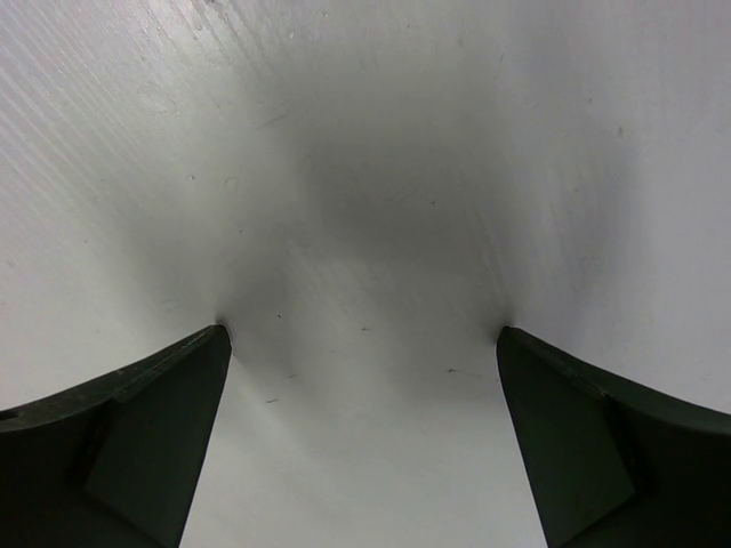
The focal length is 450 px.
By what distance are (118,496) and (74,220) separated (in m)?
0.079

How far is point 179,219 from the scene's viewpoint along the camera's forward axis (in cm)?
12.5

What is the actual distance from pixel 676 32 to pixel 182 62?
4.32 inches

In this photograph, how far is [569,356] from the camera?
109 mm

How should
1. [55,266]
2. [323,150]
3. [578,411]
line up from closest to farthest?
[578,411]
[323,150]
[55,266]

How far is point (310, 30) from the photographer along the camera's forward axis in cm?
9.8

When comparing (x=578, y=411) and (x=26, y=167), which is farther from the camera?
(x=26, y=167)

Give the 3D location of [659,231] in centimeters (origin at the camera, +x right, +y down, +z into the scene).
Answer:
(8.3, -1.1, 12.4)

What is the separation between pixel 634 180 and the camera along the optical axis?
0.381 feet

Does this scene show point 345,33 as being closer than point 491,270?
Yes

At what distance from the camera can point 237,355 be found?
0.155 m

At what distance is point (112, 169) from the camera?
11.7cm

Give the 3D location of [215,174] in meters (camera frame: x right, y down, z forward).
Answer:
(-0.038, -0.026, 0.117)

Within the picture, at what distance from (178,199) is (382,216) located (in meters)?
0.055

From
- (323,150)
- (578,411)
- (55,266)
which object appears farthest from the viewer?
(55,266)

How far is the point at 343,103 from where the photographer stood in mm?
107

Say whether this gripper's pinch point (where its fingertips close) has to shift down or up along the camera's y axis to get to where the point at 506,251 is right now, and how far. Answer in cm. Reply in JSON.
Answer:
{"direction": "up", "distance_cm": 2.7}

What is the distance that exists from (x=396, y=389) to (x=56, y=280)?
0.385ft

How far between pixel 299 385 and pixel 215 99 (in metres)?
0.100

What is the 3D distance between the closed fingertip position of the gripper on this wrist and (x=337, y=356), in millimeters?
13

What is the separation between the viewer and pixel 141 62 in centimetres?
10.2

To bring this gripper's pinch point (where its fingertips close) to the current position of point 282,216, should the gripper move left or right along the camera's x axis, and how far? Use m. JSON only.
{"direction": "left", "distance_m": 0.022}

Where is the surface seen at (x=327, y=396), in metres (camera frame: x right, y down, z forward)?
(-0.013, 0.046, 0.166)

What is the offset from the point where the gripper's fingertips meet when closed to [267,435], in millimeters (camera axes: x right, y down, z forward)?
(-38, 45, 31)

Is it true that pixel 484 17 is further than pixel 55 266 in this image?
No

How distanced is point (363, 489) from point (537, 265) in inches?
5.19

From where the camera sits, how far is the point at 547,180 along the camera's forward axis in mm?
117
